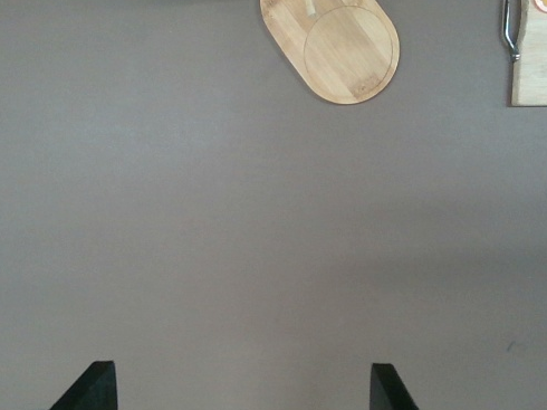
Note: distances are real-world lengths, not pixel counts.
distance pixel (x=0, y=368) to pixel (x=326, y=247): 55.8 centimetres.
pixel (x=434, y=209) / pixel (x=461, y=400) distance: 30.3 centimetres.
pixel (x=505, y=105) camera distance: 60.7 centimetres.
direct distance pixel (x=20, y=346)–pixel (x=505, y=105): 81.5 centimetres.
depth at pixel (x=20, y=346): 67.3 centimetres.
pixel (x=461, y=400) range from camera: 65.4 centimetres.
